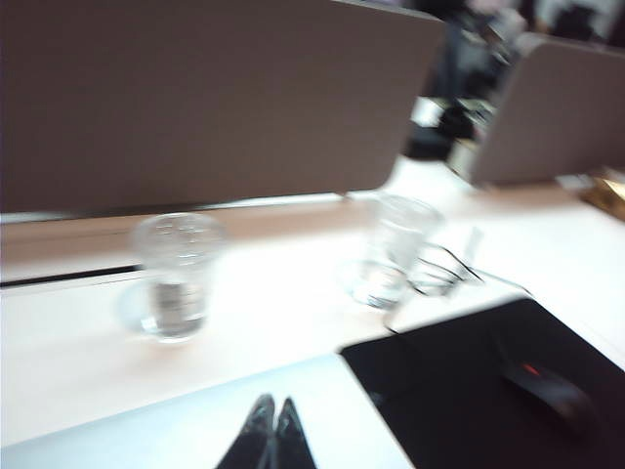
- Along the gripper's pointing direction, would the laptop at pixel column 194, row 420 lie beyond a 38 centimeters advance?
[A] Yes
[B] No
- B
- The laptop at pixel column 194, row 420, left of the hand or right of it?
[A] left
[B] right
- A
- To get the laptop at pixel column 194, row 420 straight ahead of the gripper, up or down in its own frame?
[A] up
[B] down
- B
